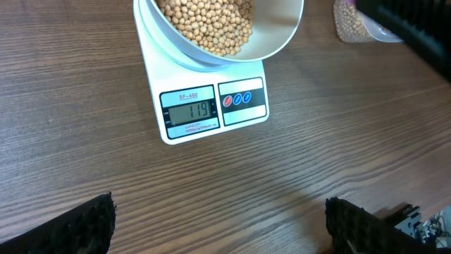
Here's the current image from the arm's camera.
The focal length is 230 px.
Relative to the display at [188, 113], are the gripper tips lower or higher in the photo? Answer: The gripper tips are lower in the photo.
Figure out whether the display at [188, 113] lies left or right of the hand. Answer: Left for the display at [188, 113].
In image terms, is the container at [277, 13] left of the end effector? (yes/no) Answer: No.
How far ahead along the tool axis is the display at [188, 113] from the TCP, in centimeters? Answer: 18.2 cm more.
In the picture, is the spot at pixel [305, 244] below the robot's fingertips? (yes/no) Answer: Yes.
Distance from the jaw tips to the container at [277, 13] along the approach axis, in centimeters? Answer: That'd be 22.0 cm.
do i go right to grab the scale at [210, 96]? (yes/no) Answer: No.
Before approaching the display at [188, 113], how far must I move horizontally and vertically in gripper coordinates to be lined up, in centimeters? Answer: To line the gripper up with the display at [188, 113] in its own frame, it should move 4.5 cm to the left and 3.3 cm down.
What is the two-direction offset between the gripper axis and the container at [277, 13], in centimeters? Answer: Move 5.9 cm to the right and 7.4 cm up.
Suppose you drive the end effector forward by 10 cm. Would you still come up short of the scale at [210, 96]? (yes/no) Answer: Yes.
